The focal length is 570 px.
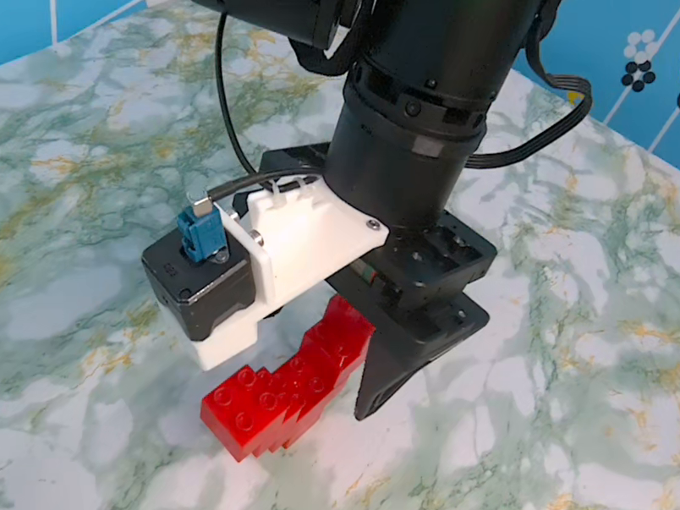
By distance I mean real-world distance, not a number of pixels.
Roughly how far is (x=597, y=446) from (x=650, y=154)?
0.355 m

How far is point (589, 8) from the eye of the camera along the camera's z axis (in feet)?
2.226

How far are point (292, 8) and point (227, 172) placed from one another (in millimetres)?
285

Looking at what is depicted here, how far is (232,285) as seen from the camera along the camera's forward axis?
204mm

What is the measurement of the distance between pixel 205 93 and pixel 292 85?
8.9cm

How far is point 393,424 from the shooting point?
1.245 ft

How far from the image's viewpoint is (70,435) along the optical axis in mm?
312

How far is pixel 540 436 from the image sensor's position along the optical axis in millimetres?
405

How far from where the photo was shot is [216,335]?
0.209 metres

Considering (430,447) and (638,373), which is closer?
(430,447)

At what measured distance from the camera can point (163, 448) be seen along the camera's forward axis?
1.064ft

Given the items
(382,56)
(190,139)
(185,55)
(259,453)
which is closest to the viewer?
(382,56)

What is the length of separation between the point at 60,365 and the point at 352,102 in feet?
0.792

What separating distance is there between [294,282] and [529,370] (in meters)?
0.274

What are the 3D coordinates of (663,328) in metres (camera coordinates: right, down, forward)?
(0.256, 0.059, 0.504)

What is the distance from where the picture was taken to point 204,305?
197 millimetres

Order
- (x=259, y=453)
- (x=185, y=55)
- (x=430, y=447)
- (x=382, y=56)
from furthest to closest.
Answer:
(x=185, y=55)
(x=430, y=447)
(x=259, y=453)
(x=382, y=56)

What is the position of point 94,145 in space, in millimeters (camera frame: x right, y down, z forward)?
(-209, -87, 465)

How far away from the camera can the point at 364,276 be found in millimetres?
248

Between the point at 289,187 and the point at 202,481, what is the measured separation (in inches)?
7.20

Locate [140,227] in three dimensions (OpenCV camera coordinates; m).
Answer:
(-0.155, -0.021, 0.425)

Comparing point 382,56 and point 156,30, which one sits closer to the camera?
point 382,56

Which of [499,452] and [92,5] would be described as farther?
[92,5]
